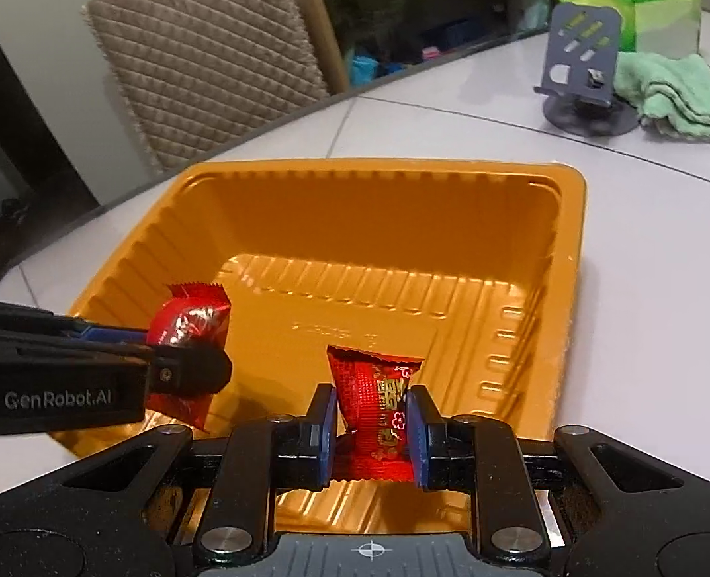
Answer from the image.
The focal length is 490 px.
extra camera distance the point at (x=251, y=86) compared to the point at (x=135, y=397) ... 859mm
the point at (x=376, y=423) camera range ... 136mm
the smaller red packet at pixel (x=375, y=404) to the point at (x=251, y=86) dist ... 999mm
camera range to the point at (x=268, y=113) ... 1037mm
the point at (x=451, y=157) camera distance ... 376mm
the smaller red packet at pixel (x=375, y=404) observed depth ... 138mm
